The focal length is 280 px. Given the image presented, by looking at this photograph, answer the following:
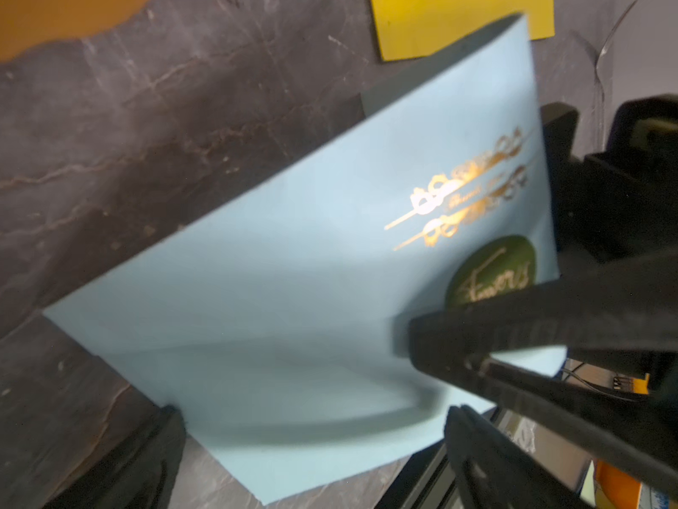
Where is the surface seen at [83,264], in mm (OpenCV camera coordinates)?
(-71, 3, 72)

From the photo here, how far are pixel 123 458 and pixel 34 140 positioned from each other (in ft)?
0.253

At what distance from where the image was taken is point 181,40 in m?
0.083

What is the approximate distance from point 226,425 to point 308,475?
43mm

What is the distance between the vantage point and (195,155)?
0.089m

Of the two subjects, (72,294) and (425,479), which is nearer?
(72,294)

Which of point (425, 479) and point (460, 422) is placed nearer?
point (460, 422)

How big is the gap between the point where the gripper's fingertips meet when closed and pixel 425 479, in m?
0.153

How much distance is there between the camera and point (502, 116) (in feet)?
0.244

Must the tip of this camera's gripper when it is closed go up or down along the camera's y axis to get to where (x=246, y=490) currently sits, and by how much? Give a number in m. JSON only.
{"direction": "down", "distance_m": 0.039}

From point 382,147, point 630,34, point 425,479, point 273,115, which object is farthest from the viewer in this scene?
point 630,34

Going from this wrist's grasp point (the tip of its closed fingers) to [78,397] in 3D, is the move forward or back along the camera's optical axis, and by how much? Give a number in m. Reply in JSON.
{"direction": "back", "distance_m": 0.020}

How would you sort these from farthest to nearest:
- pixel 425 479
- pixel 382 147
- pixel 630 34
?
pixel 630 34
pixel 425 479
pixel 382 147

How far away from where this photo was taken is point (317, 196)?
2.65 inches

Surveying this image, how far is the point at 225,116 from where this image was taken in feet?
0.309

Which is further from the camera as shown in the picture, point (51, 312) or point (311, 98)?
point (311, 98)

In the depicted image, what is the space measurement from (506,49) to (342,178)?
0.151 feet

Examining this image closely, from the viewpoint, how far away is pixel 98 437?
0.078 metres

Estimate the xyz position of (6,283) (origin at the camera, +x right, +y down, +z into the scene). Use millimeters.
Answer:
(-83, 7, 63)

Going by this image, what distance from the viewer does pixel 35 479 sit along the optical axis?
0.069 meters

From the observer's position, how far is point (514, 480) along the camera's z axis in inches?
2.61

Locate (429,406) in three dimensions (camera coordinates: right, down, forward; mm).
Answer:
(33, 54, 111)

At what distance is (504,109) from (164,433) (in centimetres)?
12.1

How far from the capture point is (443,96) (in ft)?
0.221

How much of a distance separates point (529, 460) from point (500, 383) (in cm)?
2.1

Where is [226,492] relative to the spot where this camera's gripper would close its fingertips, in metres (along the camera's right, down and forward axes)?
(-0.035, 0.036, 0.013)

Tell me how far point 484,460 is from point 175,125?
123 mm
